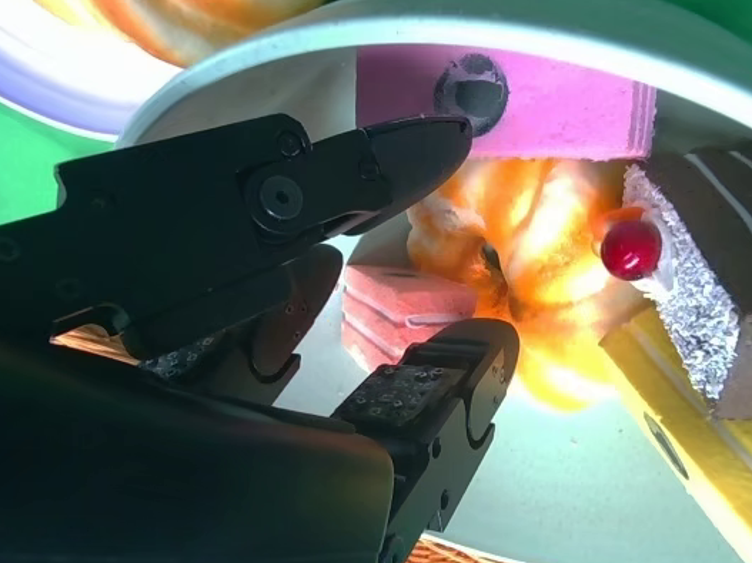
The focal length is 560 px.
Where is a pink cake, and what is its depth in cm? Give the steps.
Position in the image: (532, 107)
Edge pixels: (356, 90), (653, 121)
Size in the image = sqrt((653 - 356)^2 + (121 - 90)^2) = 299 px
Actual size ≈ 6.7 cm
Depth = focal length * actual size / size in the image = 560 * 6.7 / 299 = 12.5 cm
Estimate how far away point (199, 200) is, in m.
0.072
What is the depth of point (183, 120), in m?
0.104
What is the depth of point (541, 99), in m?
0.117
